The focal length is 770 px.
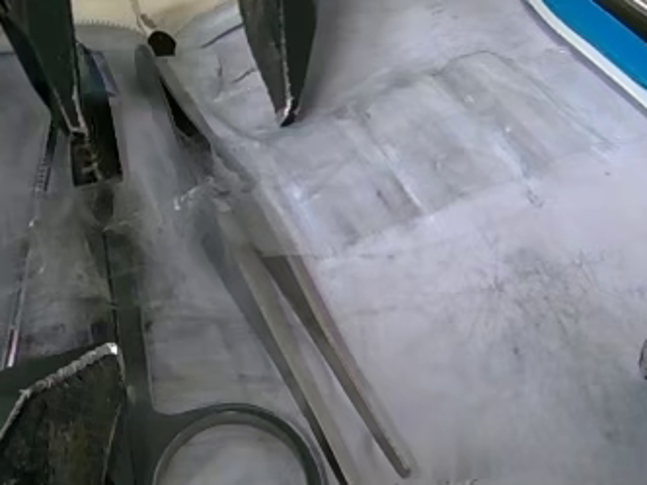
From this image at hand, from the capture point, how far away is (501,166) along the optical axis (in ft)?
0.453

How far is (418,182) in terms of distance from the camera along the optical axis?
138 millimetres

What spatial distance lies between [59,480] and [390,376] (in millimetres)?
50

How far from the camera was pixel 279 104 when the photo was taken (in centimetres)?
15.5

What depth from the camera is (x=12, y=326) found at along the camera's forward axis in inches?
4.65

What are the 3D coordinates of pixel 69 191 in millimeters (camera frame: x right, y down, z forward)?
(-47, -9, 140)

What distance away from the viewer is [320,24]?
0.588 ft

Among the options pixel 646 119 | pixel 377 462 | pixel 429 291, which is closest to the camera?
pixel 377 462

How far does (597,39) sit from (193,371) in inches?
4.58

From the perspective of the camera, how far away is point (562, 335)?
111 mm

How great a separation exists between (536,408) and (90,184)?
8.8cm

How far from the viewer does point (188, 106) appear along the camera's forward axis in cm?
15.9

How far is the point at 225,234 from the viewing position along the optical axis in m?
0.131

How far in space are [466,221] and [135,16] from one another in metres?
0.119

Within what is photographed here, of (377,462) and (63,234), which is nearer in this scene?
(377,462)

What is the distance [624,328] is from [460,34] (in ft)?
0.280

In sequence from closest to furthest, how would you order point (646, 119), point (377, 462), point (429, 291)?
point (377, 462) < point (429, 291) < point (646, 119)

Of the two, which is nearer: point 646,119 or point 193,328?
point 193,328

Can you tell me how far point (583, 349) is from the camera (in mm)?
110

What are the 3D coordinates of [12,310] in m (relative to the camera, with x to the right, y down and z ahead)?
(-0.050, 0.011, 0.121)

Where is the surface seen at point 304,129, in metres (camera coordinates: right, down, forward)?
(-0.004, -0.022, 0.152)

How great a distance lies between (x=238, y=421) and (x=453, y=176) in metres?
0.060
